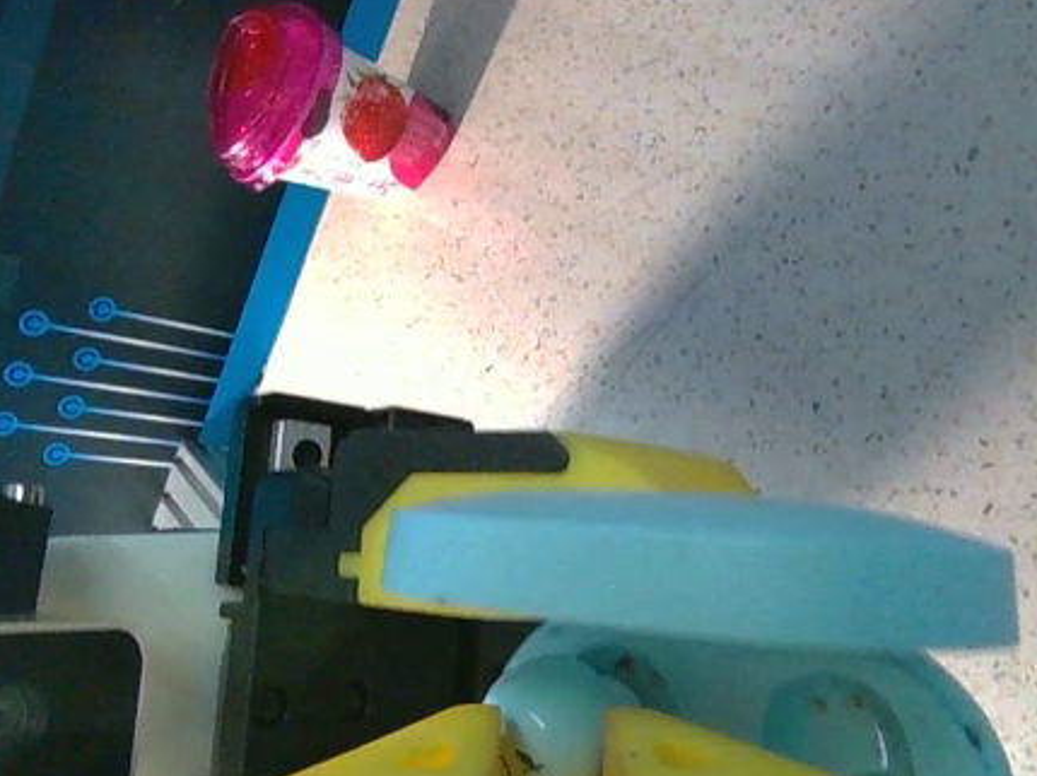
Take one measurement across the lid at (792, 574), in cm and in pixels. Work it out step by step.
True size ≈ 5.1 cm
Edge pixels: (390, 538), (1017, 595)
Size in the image = √((1017 - 390)² + (595 - 538)²) = 630 px
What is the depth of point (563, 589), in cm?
7.3
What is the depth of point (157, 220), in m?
0.631
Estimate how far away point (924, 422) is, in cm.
33.1
